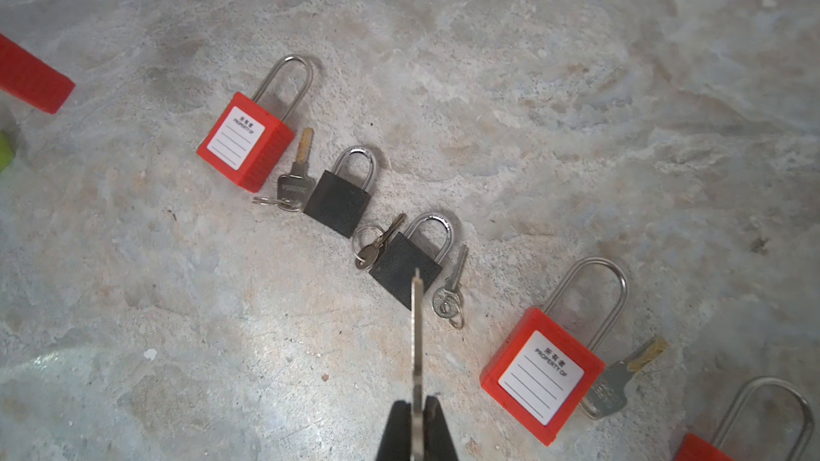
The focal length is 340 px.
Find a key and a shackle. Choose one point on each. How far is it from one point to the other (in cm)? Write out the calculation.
Key: pixel (603, 403), depth: about 17.2 cm
Shackle: pixel (759, 382), depth: about 16.3 cm
Difference in the image plane: about 7.0 cm
Depth difference = 17.2 - 16.3 = 0.9 cm
Distance = sqrt(difference in the image plane^2 + depth difference^2) = sqrt(7.0^2 + 0.9^2) = 7.1 cm
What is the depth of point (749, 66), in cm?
18.9
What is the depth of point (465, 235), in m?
0.20
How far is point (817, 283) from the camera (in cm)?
16.8
